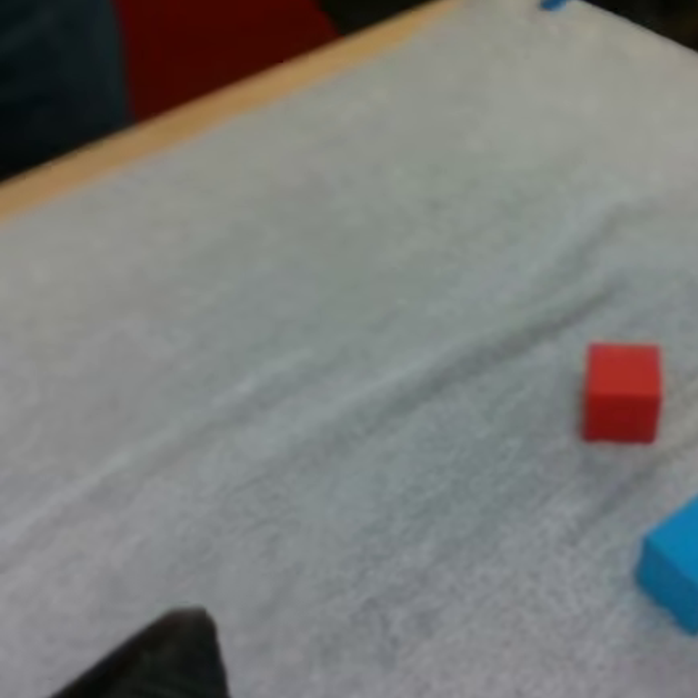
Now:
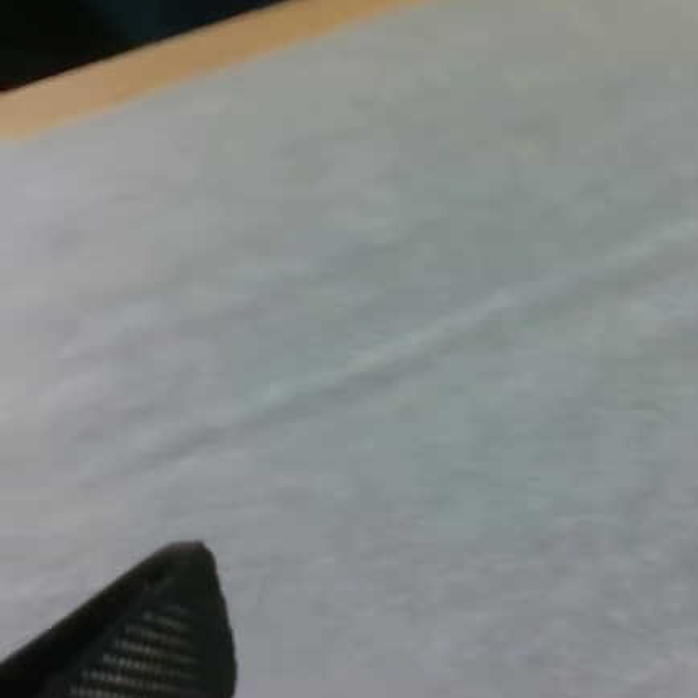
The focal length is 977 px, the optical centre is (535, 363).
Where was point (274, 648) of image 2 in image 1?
out of view
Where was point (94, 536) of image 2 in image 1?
out of view
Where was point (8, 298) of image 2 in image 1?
out of view
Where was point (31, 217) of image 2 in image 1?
out of view
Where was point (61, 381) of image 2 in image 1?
out of view
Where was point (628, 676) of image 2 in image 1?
out of view
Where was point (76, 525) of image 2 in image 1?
out of view
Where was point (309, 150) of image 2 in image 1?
out of view
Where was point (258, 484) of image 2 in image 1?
out of view
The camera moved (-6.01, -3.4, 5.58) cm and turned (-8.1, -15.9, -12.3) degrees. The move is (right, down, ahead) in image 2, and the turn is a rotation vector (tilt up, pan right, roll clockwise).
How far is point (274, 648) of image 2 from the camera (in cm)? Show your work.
Match in image 1: out of view, so can't triangulate
Estimated depth ≈ 43.6 cm
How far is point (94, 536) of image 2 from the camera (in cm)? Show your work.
Match in image 1: out of view, so can't triangulate
Estimated depth ≈ 45.4 cm
